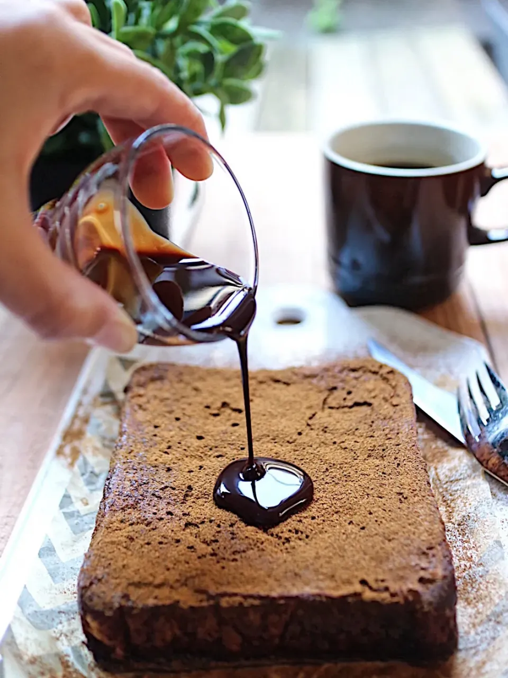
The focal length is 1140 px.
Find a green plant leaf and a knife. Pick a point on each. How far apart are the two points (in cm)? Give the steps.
Green plant leaf: at (229, 31), depth ≈ 65.8 cm
Knife: at (425, 392), depth ≈ 56.0 cm
Gap across the image ≈ 22.6 cm
Depth gap = 65.8 - 56.0 = 9.8 cm
Total distance = √(gap across the image² + depth gap²) = √(22.6² + 9.8²) = 24.6 cm
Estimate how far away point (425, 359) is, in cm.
59.1
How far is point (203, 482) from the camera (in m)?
0.49
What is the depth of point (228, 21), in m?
0.65
